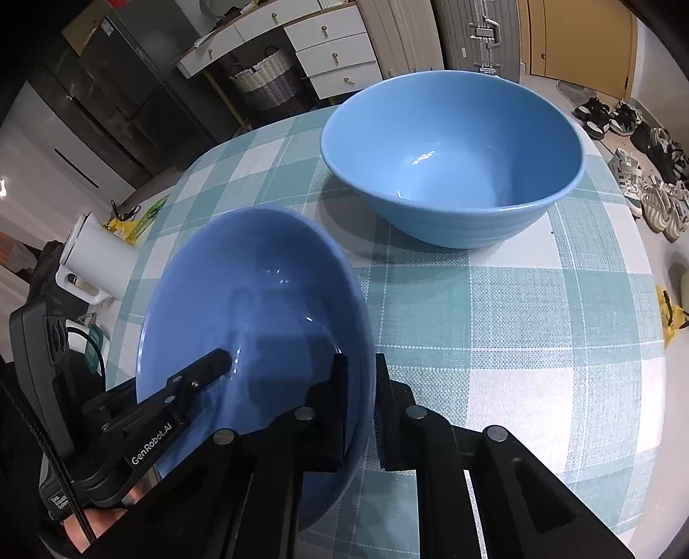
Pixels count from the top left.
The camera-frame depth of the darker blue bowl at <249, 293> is 17.5 centimetres.
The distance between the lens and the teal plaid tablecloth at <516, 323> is 15.1 centimetres.
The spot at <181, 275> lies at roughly 15.1 centimetres from the camera.
